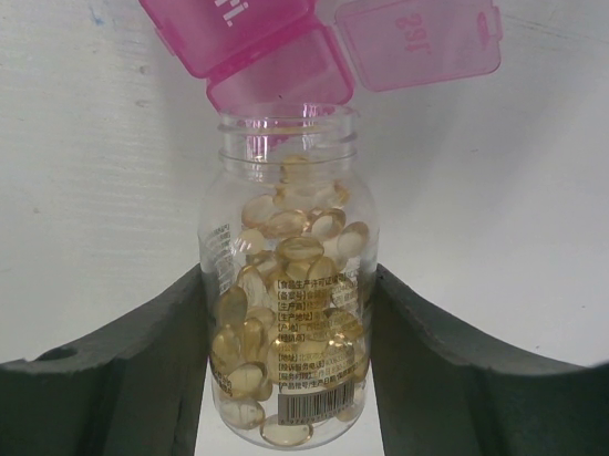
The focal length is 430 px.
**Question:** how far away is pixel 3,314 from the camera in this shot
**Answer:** approx. 20.6 cm

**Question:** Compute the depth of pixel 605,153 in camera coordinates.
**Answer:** approx. 19.2 cm

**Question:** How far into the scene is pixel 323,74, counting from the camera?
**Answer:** approx. 12.5 cm

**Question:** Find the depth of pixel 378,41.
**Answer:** approx. 11.5 cm

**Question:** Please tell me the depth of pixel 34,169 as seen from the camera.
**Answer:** approx. 15.6 cm

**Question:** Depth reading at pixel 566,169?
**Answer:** approx. 19.6 cm

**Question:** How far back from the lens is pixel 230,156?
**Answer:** approx. 11.3 cm

